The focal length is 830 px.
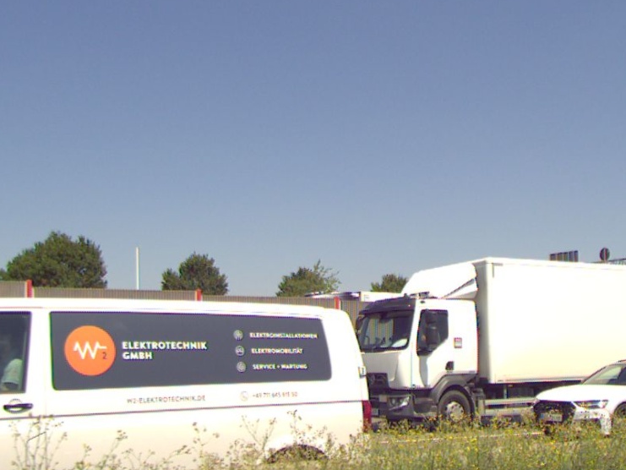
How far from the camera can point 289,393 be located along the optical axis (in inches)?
274

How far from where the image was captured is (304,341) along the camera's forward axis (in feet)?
23.6

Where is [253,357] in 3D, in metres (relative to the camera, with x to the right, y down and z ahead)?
(-0.49, 0.99, 6.93)

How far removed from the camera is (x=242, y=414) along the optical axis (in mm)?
6702

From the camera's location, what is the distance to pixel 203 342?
6.72 meters

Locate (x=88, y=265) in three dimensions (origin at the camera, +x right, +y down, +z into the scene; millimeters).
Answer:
(-20475, 2775, 76854)

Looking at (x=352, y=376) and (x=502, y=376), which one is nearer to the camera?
(x=352, y=376)

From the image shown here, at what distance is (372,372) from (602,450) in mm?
3458

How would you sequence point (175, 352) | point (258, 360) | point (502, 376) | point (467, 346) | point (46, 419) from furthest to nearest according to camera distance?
1. point (502, 376)
2. point (467, 346)
3. point (258, 360)
4. point (175, 352)
5. point (46, 419)

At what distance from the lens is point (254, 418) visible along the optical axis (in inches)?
266

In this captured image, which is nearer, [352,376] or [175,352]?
[175,352]

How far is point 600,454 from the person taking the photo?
13.9ft

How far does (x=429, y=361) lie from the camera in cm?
777

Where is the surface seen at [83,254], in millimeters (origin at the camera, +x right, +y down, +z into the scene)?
(-21064, 1786, 77423)

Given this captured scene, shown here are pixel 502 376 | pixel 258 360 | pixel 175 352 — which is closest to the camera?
pixel 175 352

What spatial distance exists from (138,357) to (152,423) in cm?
51

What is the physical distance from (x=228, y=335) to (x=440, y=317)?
11.2m

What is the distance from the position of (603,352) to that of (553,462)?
51.9 feet

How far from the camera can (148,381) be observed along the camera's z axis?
642cm

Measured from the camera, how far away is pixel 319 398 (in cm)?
708

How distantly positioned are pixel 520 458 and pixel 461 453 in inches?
12.8

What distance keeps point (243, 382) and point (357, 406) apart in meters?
1.12

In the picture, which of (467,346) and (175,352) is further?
(467,346)
